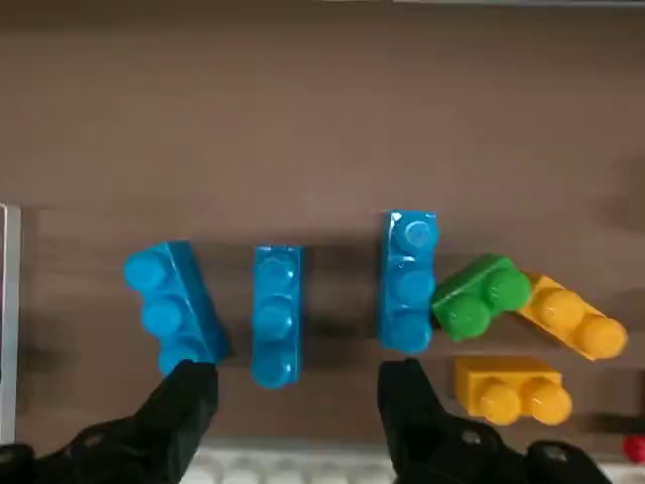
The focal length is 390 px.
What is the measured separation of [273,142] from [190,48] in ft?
0.324

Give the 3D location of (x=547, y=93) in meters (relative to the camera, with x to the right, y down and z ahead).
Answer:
(0.171, -0.118, 0.297)

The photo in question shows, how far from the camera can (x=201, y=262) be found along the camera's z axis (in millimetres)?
308

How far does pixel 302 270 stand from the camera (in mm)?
306

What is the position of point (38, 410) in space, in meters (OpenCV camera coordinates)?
(-0.234, 0.135, 0.316)

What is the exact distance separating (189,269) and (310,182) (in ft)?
0.372

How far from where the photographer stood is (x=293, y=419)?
30.9 cm

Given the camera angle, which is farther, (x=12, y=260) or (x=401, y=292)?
(x=12, y=260)

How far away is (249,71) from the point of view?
30.3 cm

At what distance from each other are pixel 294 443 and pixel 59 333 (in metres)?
0.209

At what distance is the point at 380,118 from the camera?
30.2cm

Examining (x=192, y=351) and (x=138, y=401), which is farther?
(x=138, y=401)

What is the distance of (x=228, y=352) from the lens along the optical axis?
1.005 feet

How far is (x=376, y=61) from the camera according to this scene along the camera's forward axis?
301mm

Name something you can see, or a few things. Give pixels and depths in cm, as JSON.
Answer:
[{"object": "green brick", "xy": [479, 294], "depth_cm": 26.0}]

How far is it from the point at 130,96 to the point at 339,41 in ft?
0.557

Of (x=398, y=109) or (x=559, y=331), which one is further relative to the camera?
(x=398, y=109)

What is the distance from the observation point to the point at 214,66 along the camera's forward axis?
0.998 ft
